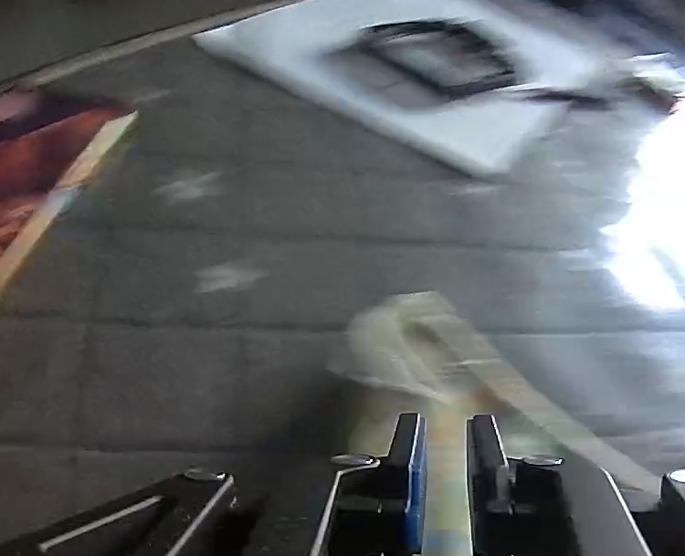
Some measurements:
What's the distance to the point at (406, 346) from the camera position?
25.5 centimeters
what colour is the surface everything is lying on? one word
grey
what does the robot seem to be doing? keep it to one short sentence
it seems to be gripping or moving a pale, strip-like item over the surface.
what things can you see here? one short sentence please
a gripper, a blurry pale yellowish strip-like item, a white flat thing with a dark outline on it, and a reddish item with a light edge, all on a grey surface.
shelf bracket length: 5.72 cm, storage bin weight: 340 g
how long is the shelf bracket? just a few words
5.72 cm
